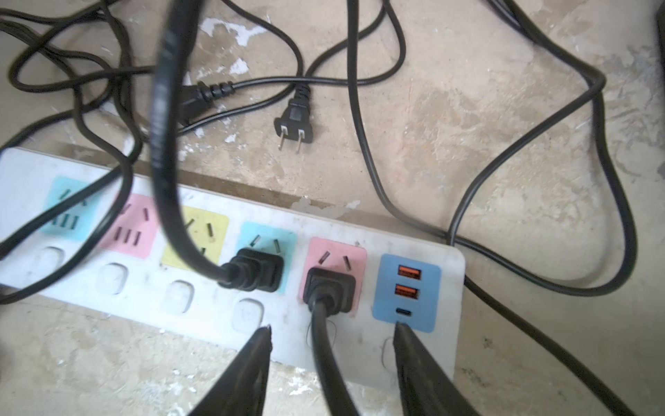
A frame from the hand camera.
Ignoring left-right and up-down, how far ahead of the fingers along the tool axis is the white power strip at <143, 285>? 3.9 cm ahead.
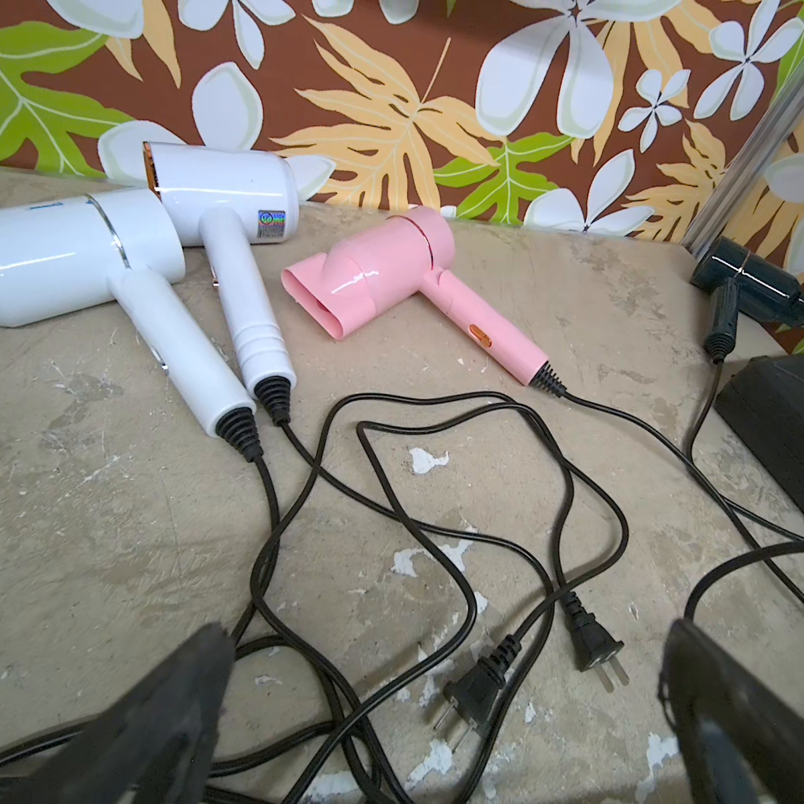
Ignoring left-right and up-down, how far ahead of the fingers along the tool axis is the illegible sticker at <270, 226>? 36.0 cm ahead.
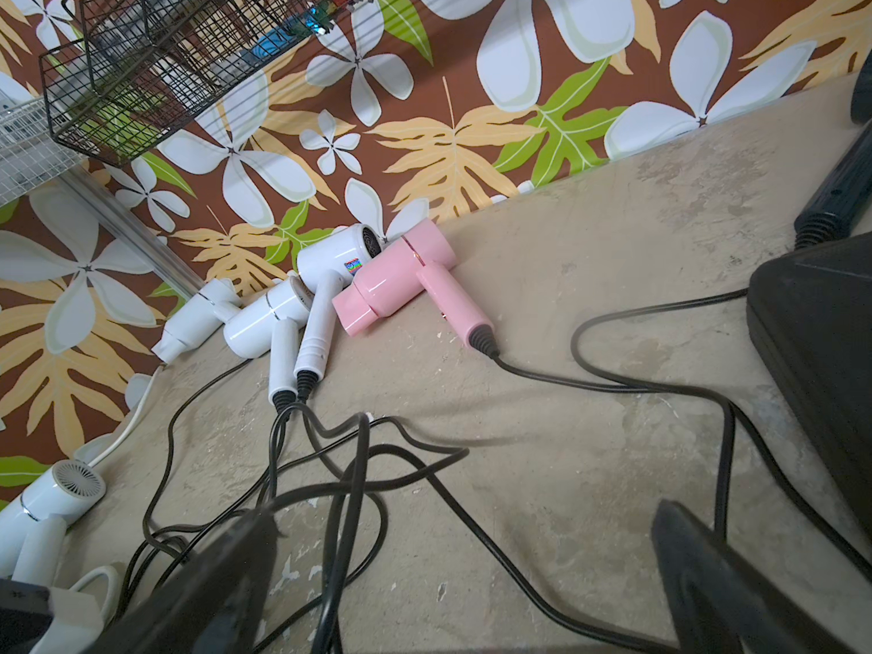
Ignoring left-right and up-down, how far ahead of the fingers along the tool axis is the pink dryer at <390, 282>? 35.7 cm ahead.
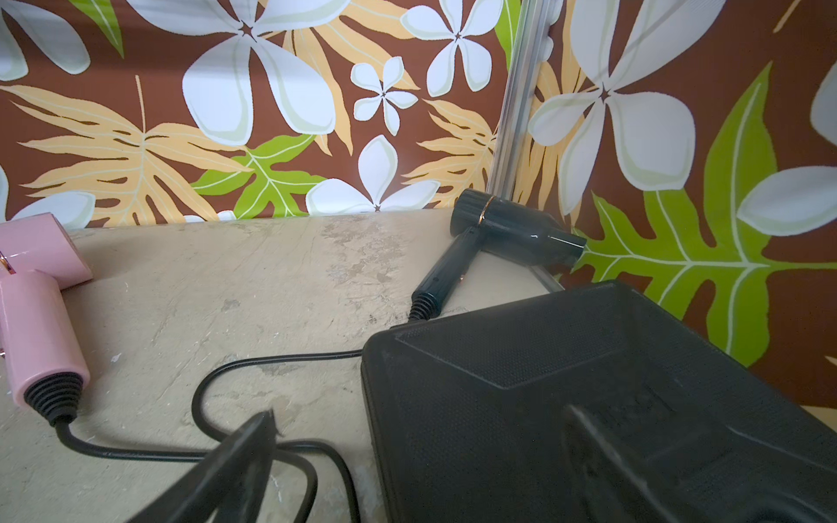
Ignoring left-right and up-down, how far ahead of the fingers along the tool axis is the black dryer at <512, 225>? 26.8 cm ahead.
